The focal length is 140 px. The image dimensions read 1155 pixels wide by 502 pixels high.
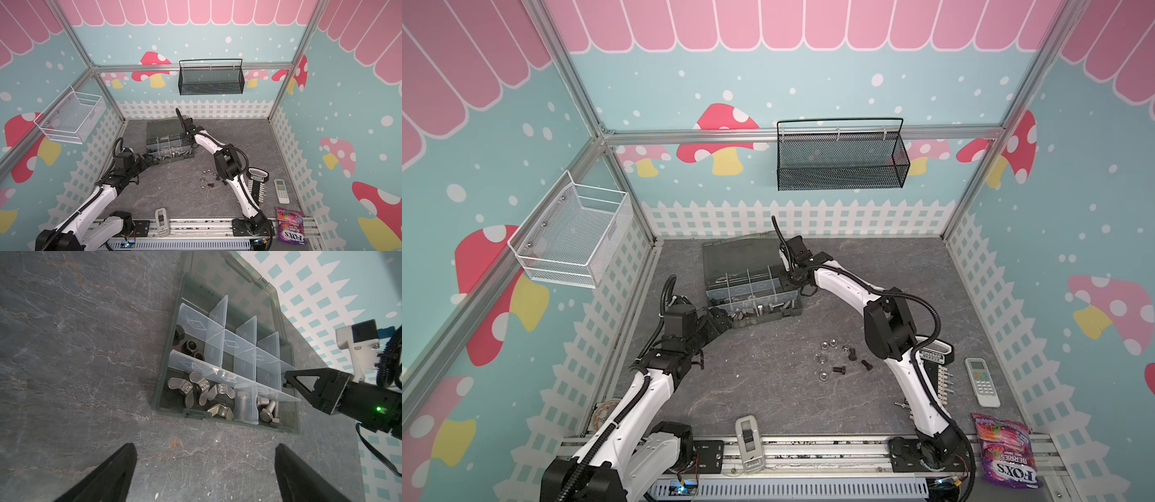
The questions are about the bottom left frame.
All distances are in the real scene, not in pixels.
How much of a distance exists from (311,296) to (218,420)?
19.46 inches

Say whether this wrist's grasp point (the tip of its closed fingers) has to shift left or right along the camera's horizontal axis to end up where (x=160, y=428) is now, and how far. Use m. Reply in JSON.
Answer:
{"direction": "left", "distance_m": 0.059}

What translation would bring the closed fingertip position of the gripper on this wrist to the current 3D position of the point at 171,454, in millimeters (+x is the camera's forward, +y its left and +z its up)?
(101, 44, -56)

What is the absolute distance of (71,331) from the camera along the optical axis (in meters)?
0.17

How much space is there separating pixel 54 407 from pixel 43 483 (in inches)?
2.51

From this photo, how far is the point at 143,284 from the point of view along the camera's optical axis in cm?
22.5

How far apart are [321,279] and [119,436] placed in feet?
1.94

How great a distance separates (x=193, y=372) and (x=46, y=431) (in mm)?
169

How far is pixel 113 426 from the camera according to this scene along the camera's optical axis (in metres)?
0.17

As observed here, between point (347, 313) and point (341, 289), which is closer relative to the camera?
point (341, 289)

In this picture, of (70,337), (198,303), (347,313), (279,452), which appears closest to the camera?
(279,452)

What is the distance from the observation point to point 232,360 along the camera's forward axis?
0.966 ft

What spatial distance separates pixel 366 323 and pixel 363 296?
30.7 centimetres

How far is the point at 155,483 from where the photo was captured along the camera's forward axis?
0.582 feet

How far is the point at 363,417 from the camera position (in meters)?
0.20

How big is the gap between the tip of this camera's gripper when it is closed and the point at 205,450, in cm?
14.5

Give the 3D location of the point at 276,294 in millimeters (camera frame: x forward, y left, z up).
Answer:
(440, -228, 230)

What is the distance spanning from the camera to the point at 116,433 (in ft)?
0.55

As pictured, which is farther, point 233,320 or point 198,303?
point 233,320

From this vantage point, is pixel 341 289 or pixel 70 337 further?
pixel 341 289

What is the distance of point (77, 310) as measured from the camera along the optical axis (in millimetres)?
172

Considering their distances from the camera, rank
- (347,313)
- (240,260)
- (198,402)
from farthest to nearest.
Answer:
(347,313), (240,260), (198,402)

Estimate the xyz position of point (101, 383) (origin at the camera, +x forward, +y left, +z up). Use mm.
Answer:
(170, 124, -13)

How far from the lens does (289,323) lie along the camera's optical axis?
0.48 m

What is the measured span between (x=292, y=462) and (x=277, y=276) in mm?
505

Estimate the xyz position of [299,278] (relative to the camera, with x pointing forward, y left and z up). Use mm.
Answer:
(414, -282, 259)

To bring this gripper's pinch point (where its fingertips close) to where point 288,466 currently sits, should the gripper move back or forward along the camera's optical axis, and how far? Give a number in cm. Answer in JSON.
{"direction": "back", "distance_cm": 1.9}
